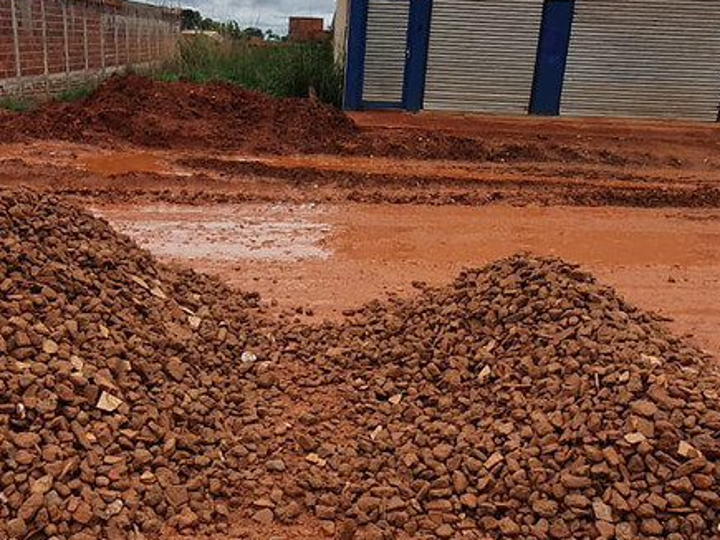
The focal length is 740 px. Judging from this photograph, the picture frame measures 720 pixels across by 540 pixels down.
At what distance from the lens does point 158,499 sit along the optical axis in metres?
3.31

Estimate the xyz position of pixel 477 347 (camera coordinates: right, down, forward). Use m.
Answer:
(0.70, 0.46, 4.52)

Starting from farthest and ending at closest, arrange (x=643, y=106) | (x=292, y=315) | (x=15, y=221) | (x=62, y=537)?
1. (x=643, y=106)
2. (x=292, y=315)
3. (x=15, y=221)
4. (x=62, y=537)

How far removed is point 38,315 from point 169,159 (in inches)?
279

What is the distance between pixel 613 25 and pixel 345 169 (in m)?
7.73

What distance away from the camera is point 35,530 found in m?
2.91

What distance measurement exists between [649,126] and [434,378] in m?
12.6

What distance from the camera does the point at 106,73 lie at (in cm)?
2131

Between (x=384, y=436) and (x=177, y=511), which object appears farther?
(x=384, y=436)

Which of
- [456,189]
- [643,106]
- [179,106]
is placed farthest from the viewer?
[643,106]

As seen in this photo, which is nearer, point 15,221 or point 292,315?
point 15,221

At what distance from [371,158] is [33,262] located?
7942 millimetres

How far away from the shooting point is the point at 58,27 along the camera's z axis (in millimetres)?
17574

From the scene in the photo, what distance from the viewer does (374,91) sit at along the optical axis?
1509cm

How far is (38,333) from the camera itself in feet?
12.5

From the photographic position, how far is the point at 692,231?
845 cm

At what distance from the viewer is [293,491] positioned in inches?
139

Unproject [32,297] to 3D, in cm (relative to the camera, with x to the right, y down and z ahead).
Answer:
(-180, 15, 398)

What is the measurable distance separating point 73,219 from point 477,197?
18.3ft

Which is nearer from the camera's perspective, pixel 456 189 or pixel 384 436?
pixel 384 436

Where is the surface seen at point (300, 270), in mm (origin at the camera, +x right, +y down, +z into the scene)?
(-529, 7, 6520)

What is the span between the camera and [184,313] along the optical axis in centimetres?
490

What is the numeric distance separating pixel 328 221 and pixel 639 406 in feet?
16.5
